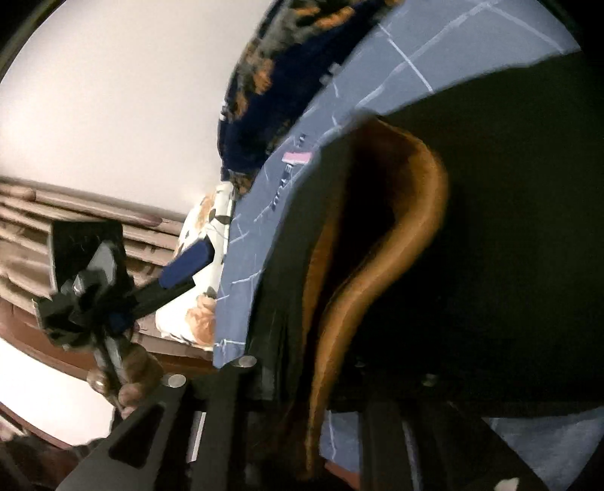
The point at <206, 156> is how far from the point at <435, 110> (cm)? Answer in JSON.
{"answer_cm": 82.1}
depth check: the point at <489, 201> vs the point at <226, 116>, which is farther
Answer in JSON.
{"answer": "point at <226, 116>"}
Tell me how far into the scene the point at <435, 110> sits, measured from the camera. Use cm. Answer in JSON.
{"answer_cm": 11.3}
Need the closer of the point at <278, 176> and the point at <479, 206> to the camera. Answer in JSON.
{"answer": "point at <479, 206>"}
